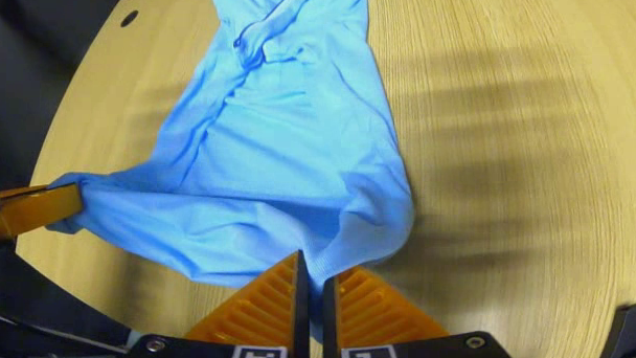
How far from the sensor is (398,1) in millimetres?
317

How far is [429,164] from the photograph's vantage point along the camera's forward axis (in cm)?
25.0

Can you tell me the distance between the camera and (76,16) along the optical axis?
600mm

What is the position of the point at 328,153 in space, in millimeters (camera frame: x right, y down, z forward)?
(9, -24, 276)

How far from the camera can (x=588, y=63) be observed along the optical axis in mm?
215

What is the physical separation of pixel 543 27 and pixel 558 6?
0.153 feet

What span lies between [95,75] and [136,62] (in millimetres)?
128

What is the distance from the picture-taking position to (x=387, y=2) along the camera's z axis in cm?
32.1

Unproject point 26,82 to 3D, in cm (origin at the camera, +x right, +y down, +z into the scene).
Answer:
(-80.0, -24.4, 62.2)

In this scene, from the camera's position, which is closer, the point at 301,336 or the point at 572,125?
the point at 301,336

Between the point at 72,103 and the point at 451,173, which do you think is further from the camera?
the point at 72,103

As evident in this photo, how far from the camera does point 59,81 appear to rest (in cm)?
71.1

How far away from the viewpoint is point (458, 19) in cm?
28.1

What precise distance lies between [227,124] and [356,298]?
257mm

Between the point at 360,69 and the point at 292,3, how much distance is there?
0.15 metres

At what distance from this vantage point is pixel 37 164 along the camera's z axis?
46.8cm

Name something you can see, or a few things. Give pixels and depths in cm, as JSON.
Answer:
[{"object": "table", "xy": [580, 127], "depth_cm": 20.9}, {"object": "shirt", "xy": [276, 137], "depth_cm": 29.9}]

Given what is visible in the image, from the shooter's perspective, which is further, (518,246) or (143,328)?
(143,328)
